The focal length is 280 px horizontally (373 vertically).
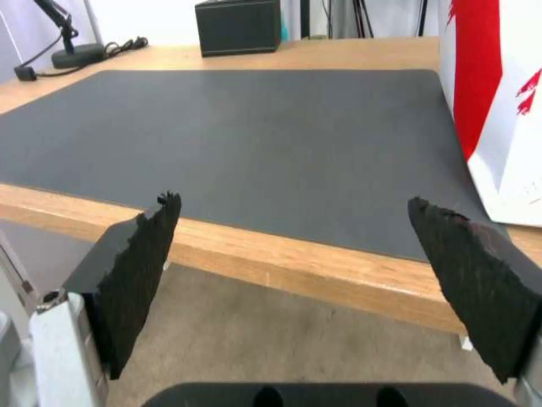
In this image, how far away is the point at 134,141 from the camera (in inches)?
17.22

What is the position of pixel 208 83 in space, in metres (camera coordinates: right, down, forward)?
(-0.137, -0.198, 0.595)

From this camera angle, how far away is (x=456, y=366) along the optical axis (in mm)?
970

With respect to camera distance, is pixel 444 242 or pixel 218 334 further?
pixel 218 334

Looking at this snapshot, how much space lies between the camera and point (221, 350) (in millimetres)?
1068

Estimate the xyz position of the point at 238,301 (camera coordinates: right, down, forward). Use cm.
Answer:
(-14.8, 31.1, 121.6)

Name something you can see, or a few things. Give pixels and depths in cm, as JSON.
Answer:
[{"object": "black tissue box", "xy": [237, 26], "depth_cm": 69.4}]

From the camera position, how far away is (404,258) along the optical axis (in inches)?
9.46

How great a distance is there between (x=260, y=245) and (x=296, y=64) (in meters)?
0.461

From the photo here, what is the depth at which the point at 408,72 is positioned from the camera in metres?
0.540

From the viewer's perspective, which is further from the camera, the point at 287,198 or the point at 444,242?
the point at 287,198

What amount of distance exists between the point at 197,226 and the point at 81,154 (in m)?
0.262

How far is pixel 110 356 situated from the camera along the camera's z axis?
0.079 meters

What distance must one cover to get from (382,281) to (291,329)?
93.6 cm

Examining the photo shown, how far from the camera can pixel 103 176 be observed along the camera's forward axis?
0.377 meters

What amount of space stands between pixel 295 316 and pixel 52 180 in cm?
93.6

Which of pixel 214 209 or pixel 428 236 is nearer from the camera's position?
pixel 428 236

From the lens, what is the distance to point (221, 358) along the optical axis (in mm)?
1051
